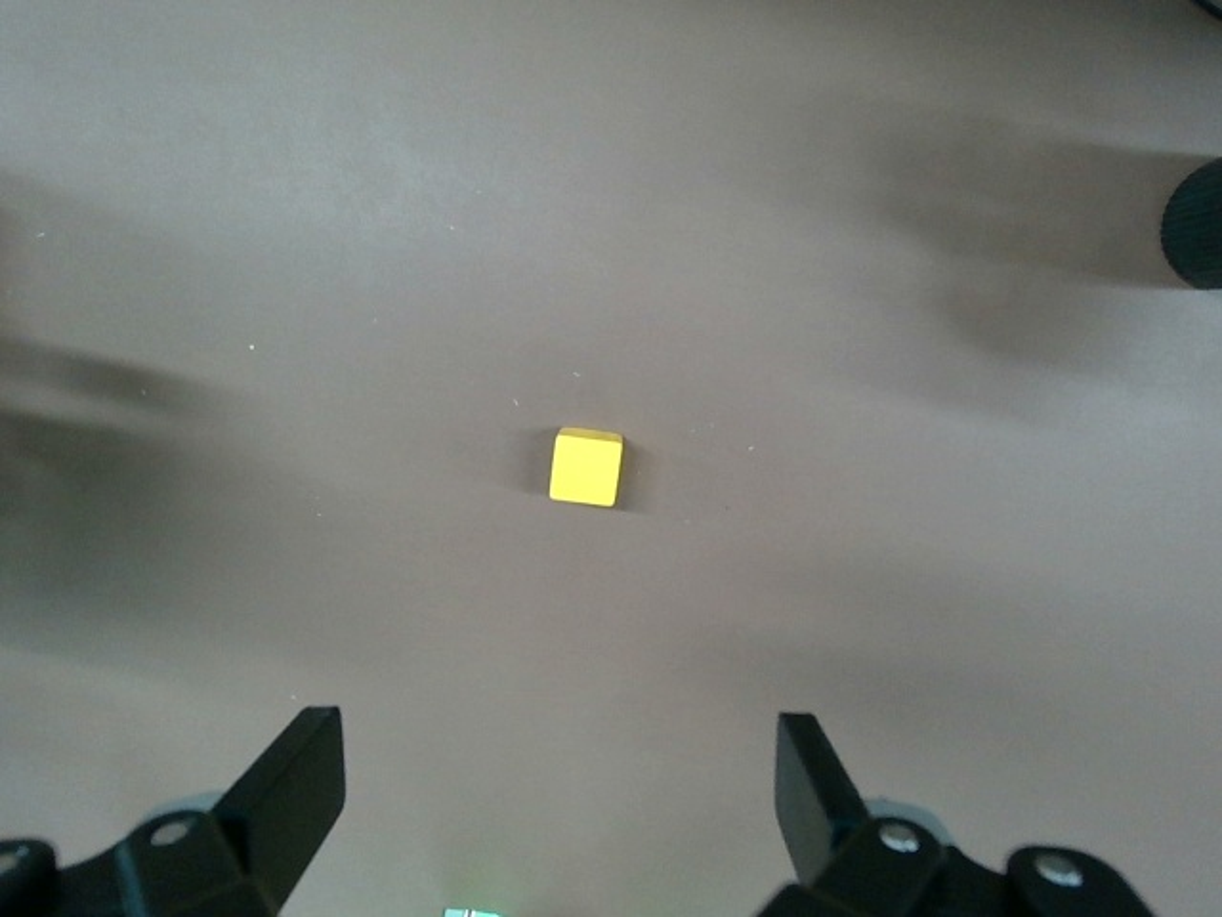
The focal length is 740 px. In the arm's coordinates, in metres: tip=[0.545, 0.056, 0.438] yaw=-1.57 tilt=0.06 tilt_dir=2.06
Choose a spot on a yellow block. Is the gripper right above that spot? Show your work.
Yellow block: pixel (587, 457)
Going straight down, the gripper lands at: (626, 456)
Offset right in the image ≈ -0.028 m
Offset up in the image ≈ 0.006 m
Image right, in the arm's axes = (cos(yaw), sin(yaw)) = (cos(-1.57), sin(-1.57)) = (0.001, -1.000)
Image up, in the arm's axes = (-sin(yaw), cos(yaw)) = (1.000, 0.001)
Move = offset right * image right + offset up * image up = -0.028 * (0.001, -1.000) + 0.006 * (1.000, 0.001) = (0.006, 0.028) m
Target = tip + move = (0.545, 0.056) + (0.006, 0.028) = (0.551, 0.084) m
Length of the move = sqrt(0.006^2 + 0.028^2) = 0.029 m
Lined up (within 0.02 m)? 0.029 >= 0.02, so no
